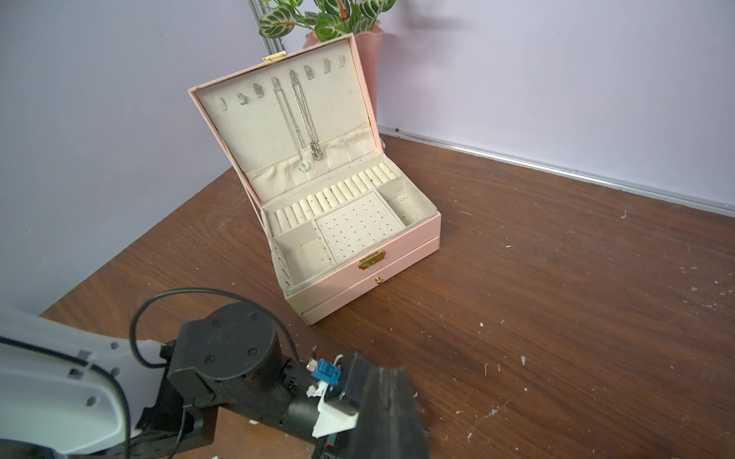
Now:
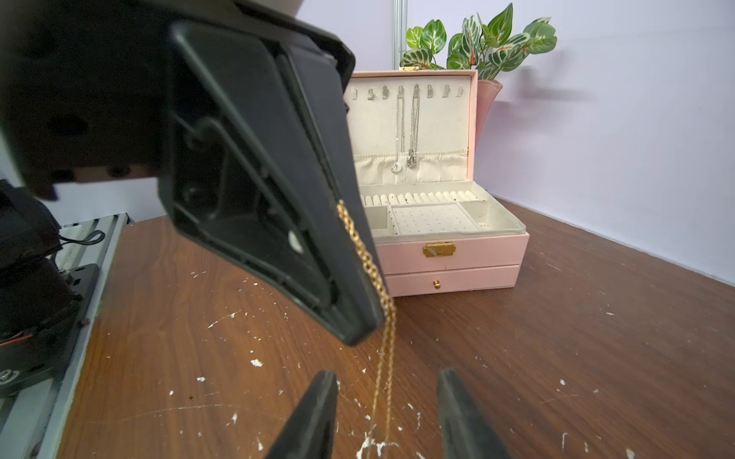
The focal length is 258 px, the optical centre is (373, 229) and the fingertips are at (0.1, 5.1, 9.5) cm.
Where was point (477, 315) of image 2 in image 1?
[416, 291]
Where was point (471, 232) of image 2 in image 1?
[394, 233]
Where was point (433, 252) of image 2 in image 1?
[367, 264]
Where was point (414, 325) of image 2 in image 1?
[370, 323]
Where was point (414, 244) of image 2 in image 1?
[349, 266]
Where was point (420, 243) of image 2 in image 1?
[354, 262]
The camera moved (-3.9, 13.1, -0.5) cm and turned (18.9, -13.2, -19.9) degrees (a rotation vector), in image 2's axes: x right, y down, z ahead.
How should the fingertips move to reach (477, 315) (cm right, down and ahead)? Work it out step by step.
Match in image 1: (416, 291)
Lens distortion: small
Without the rotation = (416, 291) rotated by (-18.9, 13.2, 19.9) degrees = (446, 426)
Parallax in y = 426 - 315 = 111 px
Pixels from centre = 426 - 229 = 197 px
Depth = (focal length · move down - pixels from centre · move ahead) / parallax = (258 · 13.1 - 197 · (-0.5)) / 111 = (3379.8 - (-98.5)) / 111 = 3478.3 / 111 = 31.3 cm
Right of the camera ≈ 12.7 cm
Down from the camera ≈ 9.7 cm
From the fingertips = (right, down, depth) - fingertips = (12.7, 9.7, 31.3) - (0.1, 5.1, 9.5) = (12.6, 4.6, 21.8) cm
Between the fingers? no
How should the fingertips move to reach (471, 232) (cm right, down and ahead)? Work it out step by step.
Match in image 1: (394, 233)
Lens distortion: small
Without the rotation = (394, 233) rotated by (-18.9, 13.2, 19.9) degrees = (440, 342)
Parallax in y = 342 - 232 = 110 px
Pixels from centre = 342 - 229 = 113 px
Depth = (focal length · move down - pixels from centre · move ahead) / parallax = (258 · 13.1 - 113 · (-0.5)) / 110 = (3379.8 - (-56.5)) / 110 = 3436.3 / 110 = 31.2 cm
Right of the camera = (x - centre x) · depth / focal length = (471 - 373) · 31.2 / 258 = 11.9 cm
Down from the camera = (y - centre y) · depth / focal length = (232 - 229) · 31.2 / 258 = 0.4 cm
From the fingertips = (right, down, depth) - fingertips = (11.9, 0.4, 31.2) - (0.1, 5.1, 9.5) = (11.8, -4.7, 21.7) cm
Between the fingers? no
